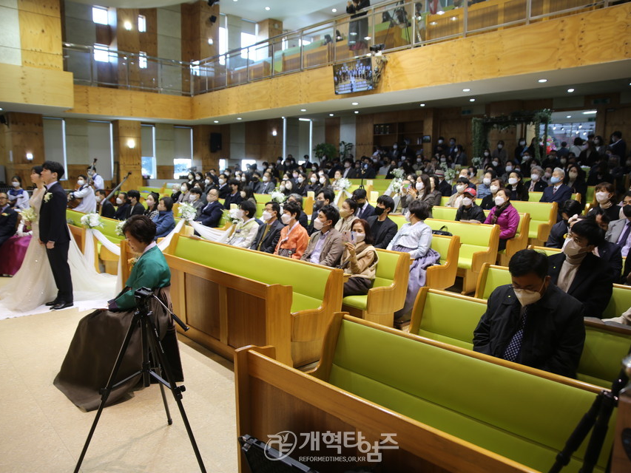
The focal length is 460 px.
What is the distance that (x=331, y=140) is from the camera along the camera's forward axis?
60.9 ft

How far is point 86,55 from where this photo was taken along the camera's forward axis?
13.3 meters

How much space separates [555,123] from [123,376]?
14117mm

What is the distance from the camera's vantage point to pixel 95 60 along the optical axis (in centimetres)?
1358

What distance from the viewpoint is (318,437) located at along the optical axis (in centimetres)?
169

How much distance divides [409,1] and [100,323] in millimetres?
7938

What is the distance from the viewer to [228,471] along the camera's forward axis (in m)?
2.43

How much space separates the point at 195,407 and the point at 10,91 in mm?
11494

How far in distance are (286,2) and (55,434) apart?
16.5 m

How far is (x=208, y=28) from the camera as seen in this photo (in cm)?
1754

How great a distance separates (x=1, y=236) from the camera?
22.5 feet

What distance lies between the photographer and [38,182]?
16.3 feet

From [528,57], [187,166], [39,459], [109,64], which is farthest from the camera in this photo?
[187,166]

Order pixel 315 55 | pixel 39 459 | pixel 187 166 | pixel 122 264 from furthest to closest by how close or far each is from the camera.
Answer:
1. pixel 187 166
2. pixel 315 55
3. pixel 122 264
4. pixel 39 459

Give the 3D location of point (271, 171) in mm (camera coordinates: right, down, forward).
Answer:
(-1239, -1843, 13233)

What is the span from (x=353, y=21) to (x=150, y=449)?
9188 mm

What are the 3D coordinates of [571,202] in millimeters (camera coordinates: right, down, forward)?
(2600, -349, 4684)

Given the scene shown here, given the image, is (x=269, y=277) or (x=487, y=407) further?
(x=269, y=277)

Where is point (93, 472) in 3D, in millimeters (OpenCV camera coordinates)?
(-1164, 1241, 2448)

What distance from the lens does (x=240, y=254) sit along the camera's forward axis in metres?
4.37

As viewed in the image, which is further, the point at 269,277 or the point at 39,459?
the point at 269,277

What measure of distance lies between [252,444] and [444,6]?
341 inches

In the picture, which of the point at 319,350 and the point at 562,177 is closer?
the point at 319,350
